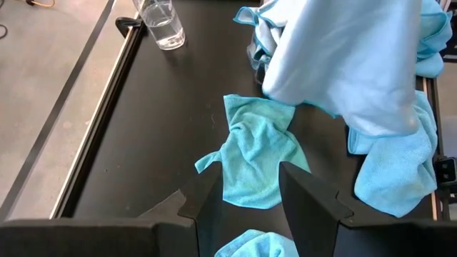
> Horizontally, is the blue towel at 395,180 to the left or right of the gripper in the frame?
right
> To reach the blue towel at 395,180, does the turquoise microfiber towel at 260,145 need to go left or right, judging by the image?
right
